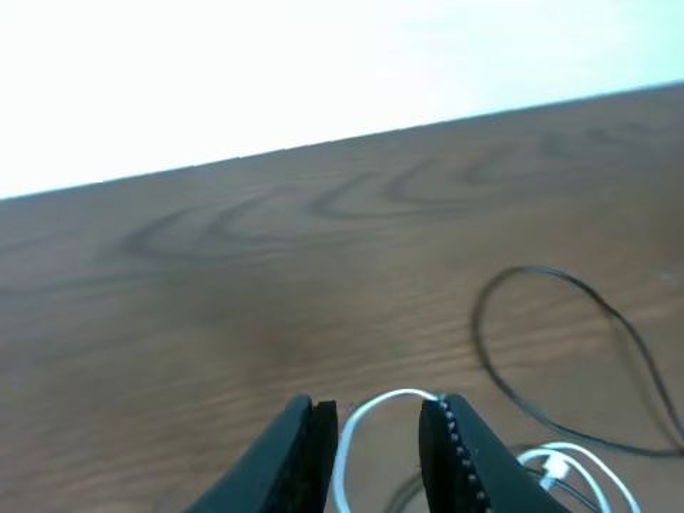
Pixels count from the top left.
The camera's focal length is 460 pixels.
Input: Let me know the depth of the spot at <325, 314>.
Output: roughly 46.0 cm
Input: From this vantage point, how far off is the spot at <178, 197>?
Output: roughly 53.7 cm
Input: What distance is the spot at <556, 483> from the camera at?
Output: roughly 37.6 cm
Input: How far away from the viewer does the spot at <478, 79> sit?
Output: roughly 59.2 cm
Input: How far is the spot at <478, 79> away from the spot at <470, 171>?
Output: roughly 12.5 cm
